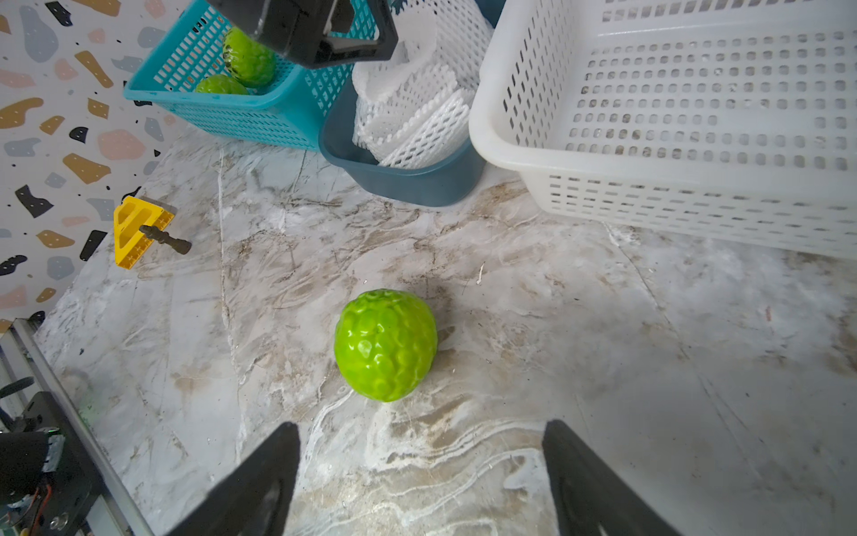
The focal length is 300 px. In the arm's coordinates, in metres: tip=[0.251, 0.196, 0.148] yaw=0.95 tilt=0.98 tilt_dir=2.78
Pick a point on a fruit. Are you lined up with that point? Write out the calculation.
Fruit: pixel (385, 345)
Spot straight below the gripper: (491, 434)
Gap right in the picture ≈ -0.051 m
Gap up in the picture ≈ 0.046 m
Picture right, in the arm's axes = (cos(yaw), sin(yaw)) = (cos(0.95), sin(0.95)) = (0.582, 0.813)
Picture up, in the arm's axes = (-sin(yaw), cos(yaw)) = (-0.813, 0.582)
Move = gap right × picture right + gap up × picture up = -0.051 × (0.582, 0.813) + 0.046 × (-0.813, 0.582) = (-0.067, -0.015) m
New position = tip + move = (0.251, 0.196) + (-0.067, -0.015) = (0.184, 0.181) m
Distance to move = √((-0.067)² + (-0.015)²) = 0.069 m
Lined up (within 0.02 m)? 0.069 ≥ 0.02, so no
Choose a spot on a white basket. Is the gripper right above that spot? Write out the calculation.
White basket: pixel (671, 116)
Spot straight below the gripper: (491, 434)
Gap right in the picture ≈ 0.164 m
Gap up in the picture ≈ 0.214 m
Picture right, in the arm's axes = (cos(yaw), sin(yaw)) = (cos(0.95), sin(0.95)) = (0.582, 0.813)
Picture up, in the arm's axes = (-sin(yaw), cos(yaw)) = (-0.813, 0.582)
Move = gap right × picture right + gap up × picture up = 0.164 × (0.582, 0.813) + 0.214 × (-0.813, 0.582) = (-0.079, 0.258) m
New position = tip + move = (0.251, 0.196) + (-0.079, 0.258) = (0.172, 0.454) m
Distance to move = √((-0.079)² + 0.258²) = 0.270 m
Lined up (within 0.02 m)? 0.270 ≥ 0.02, so no
